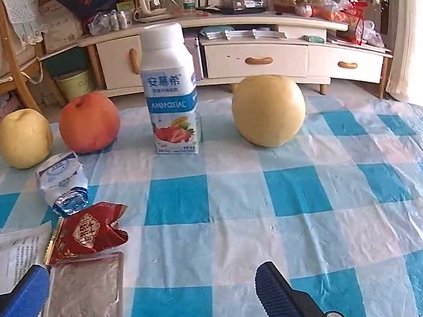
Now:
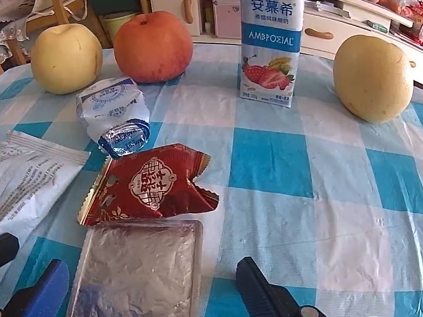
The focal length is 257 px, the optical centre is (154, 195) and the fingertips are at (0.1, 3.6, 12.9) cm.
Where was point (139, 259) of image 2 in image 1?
[84, 280]
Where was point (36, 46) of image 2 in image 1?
out of view
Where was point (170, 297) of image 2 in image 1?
[105, 301]
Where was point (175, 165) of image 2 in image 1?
[99, 217]
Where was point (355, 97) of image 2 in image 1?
[250, 131]
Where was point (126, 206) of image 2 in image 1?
[72, 248]
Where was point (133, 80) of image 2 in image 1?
[75, 154]
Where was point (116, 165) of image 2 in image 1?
[66, 222]
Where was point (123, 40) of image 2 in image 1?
[65, 121]
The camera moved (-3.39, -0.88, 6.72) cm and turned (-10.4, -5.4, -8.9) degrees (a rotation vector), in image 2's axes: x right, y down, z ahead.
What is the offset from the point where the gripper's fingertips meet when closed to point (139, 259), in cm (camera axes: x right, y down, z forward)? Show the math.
Same point in image 1: (84, 280)
Lens distortion: too large to triangulate
Estimated depth ≈ 12.4 cm
Right of the camera = (x - centre x) · depth / focal length = (139 - 154) · 12.4 / 257 = -0.7 cm
Down from the camera = (y - centre y) · depth / focal length = (259 - 195) · 12.4 / 257 = 3.1 cm
Offset = (right, down, depth) - fingertips = (-0.7, 3.1, 12.4) - (0.1, 3.6, 12.9) = (-0.8, -0.5, -0.5) cm
Would closing now pinch that exact spot? yes
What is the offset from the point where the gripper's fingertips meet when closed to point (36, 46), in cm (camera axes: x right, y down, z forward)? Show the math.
Same point in image 1: out of view, so can't triangulate
Estimated depth ≈ 21.6 cm
Right of the camera ≈ -12.5 cm
Down from the camera ≈ -15.6 cm
Offset = (right, down, depth) - fingertips = (-12.5, -15.6, 21.6) - (0.1, 3.6, 12.9) = (-12.6, -19.2, 8.7) cm
Would closing now pinch that exact spot? no
